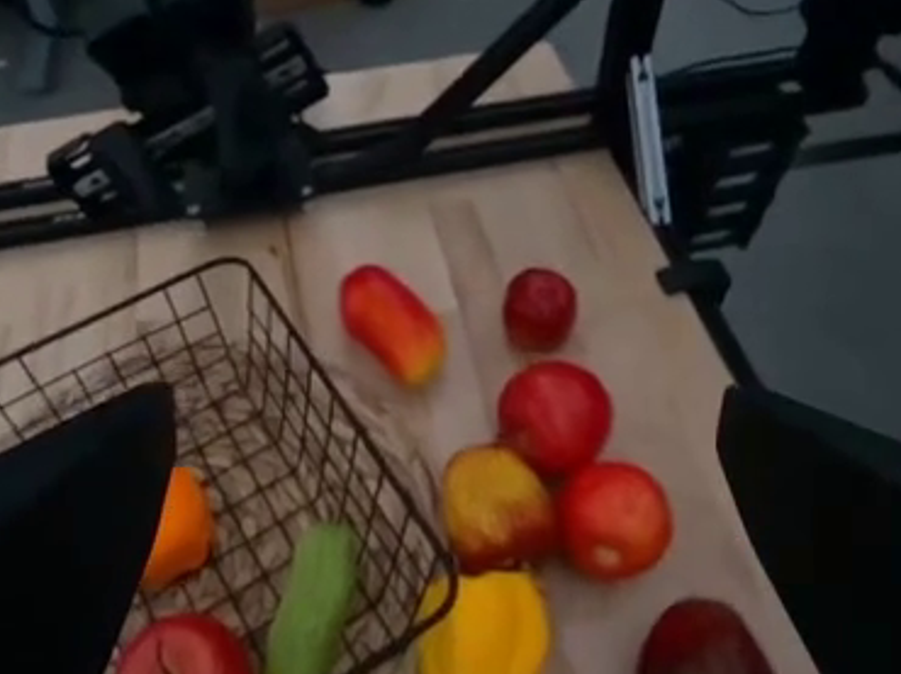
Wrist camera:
(1) Gripper needs to face the orange at (181, 546). What's the shift across and up/down? A rough figure will do.
Solution: 14 cm left, then 27 cm down
(2) How big is the sideways gap from the hand to the red apple at (556, 402), and which way? A rough figure will do.
Solution: 10 cm right
(3) To center the yellow pepper at (485, 646) on the gripper's axis, what sideways and vertical motion is required? A rough figure will do.
Solution: 4 cm right, then 29 cm down
(4) Distance the end effector must still advance to come level with the yellow pepper at (485, 646)? A rough figure will do.
Solution: 25 cm
